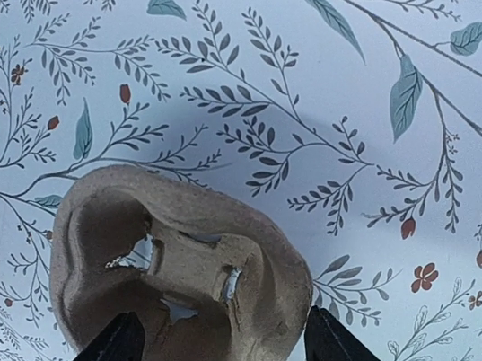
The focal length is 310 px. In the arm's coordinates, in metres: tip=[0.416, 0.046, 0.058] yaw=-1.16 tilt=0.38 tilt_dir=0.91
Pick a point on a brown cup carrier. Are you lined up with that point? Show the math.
Brown cup carrier: pixel (219, 300)
Spot straight below the gripper: (239, 270)
Error right in the picture ≈ -0.011 m
Error up in the picture ≈ -0.019 m
Picture right, in the arm's axes = (cos(yaw), sin(yaw)) = (cos(-1.16), sin(-1.16)) = (0.399, -0.917)
Picture up, in the arm's axes = (-sin(yaw), cos(yaw)) = (0.917, 0.399)
Move = error right × picture right + error up × picture up = -0.011 × (0.399, -0.917) + (-0.019) × (0.917, 0.399) = (-0.022, 0.003) m
Goal = tip + move = (0.416, 0.046) + (-0.022, 0.003) = (0.394, 0.049) m
Length of the move = √((-0.022)² + 0.003²) = 0.022 m
Lined up (within 0.02 m)? 0.022 ≥ 0.02, so no
